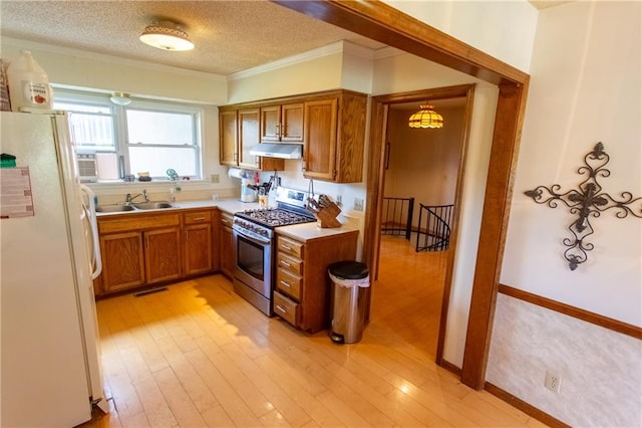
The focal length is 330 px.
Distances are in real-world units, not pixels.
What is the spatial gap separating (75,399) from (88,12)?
2.47 meters

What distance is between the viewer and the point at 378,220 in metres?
3.34

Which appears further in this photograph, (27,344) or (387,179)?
(387,179)

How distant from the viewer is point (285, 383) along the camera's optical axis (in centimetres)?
239

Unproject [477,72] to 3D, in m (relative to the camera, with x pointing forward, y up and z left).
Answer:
(1.75, 0.75, -0.83)

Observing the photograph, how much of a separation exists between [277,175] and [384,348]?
2385 millimetres

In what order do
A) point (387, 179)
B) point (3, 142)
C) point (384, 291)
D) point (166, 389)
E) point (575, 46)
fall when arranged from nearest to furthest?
1. point (3, 142)
2. point (575, 46)
3. point (166, 389)
4. point (384, 291)
5. point (387, 179)

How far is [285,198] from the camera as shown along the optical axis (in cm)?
396

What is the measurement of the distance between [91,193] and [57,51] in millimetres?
2058

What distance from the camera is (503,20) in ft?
5.50

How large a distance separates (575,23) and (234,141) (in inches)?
140

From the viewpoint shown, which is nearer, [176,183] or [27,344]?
[27,344]

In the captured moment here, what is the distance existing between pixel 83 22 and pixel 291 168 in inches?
88.5

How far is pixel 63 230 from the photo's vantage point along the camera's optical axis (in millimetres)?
1787

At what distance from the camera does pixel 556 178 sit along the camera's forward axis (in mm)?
1971

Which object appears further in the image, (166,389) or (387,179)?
(387,179)

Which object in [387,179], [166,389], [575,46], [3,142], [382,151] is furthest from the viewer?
[387,179]

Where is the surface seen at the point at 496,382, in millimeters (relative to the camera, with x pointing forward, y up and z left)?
(2338, -1191, -1241)

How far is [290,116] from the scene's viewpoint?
337 centimetres

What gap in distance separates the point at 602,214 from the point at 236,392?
2515 mm

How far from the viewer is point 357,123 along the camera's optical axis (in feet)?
9.81

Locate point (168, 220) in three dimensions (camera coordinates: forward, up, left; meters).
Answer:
(3.79, -0.07, 1.76)

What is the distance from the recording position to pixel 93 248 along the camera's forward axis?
2.23 m
